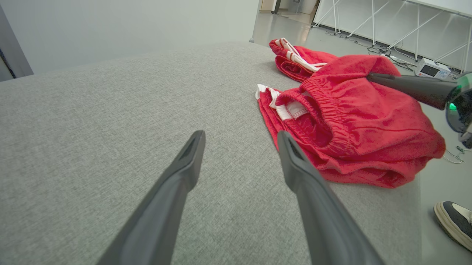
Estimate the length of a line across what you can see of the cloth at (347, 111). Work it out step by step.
Actual span ≈ 14.1 cm
Endpoints: (330, 61), (372, 184)
Apparent span = √((372 − 330)² + (184 − 61)²) = 130 px
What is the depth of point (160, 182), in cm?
6.9
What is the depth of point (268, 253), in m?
0.112
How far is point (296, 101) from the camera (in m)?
0.204
